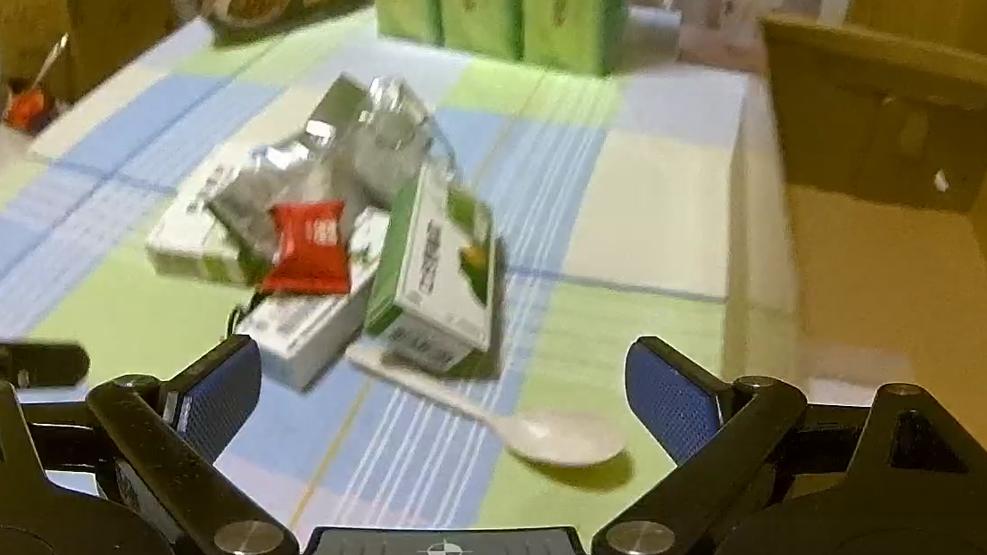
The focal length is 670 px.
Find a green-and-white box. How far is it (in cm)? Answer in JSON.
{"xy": [433, 294], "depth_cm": 32.1}
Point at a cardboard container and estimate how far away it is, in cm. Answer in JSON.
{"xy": [928, 227], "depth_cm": 39.4}
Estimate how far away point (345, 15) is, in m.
0.731
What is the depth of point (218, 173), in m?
0.449
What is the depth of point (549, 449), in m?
0.284
